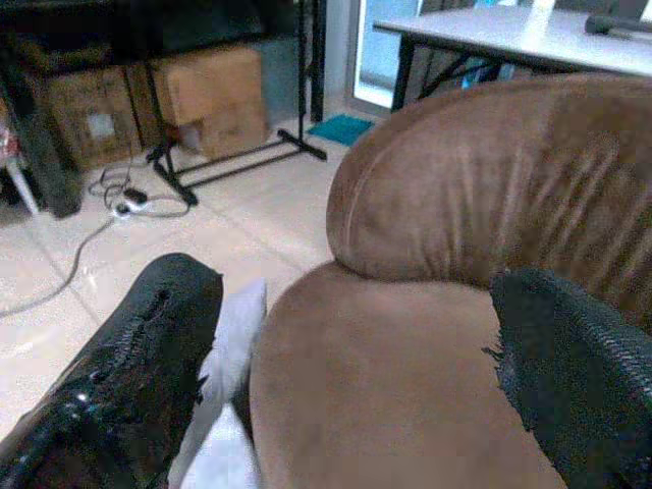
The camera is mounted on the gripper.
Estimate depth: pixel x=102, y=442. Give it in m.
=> Roughly 0.063 metres
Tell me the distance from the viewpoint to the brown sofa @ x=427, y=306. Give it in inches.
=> Roughly 27.0 inches
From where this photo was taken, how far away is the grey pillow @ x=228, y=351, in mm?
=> Roughly 637 millimetres
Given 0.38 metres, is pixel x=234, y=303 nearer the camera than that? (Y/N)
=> N
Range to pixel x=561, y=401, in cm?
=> Roughly 7.8 centimetres
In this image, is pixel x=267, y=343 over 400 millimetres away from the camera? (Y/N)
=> Y
